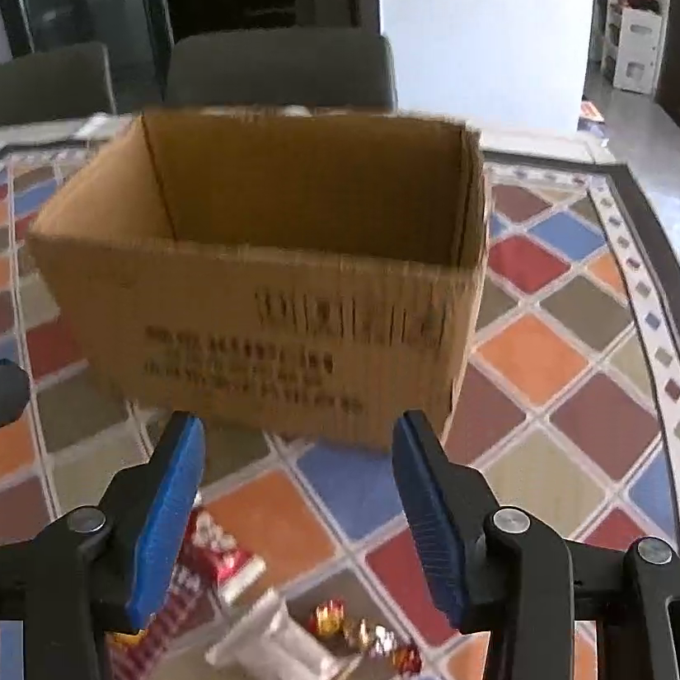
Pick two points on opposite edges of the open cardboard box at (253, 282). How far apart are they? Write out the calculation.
True size ≈ 20.2 cm
Edge pixels: (242, 424), (267, 109)
Size in pixels = √((267 - 242)² + (424 - 109)²) = 316 px
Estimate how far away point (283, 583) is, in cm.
23.7
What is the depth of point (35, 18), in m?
1.63
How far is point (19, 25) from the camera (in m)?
1.61
